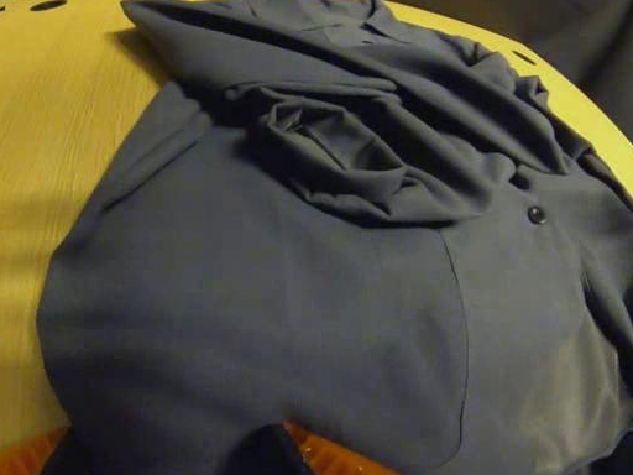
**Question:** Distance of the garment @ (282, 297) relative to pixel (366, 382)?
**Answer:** roughly 57 millimetres

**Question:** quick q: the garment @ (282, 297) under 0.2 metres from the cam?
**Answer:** yes

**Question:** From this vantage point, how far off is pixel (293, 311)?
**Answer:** roughly 170 millimetres

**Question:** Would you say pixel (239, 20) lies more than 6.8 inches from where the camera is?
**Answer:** yes

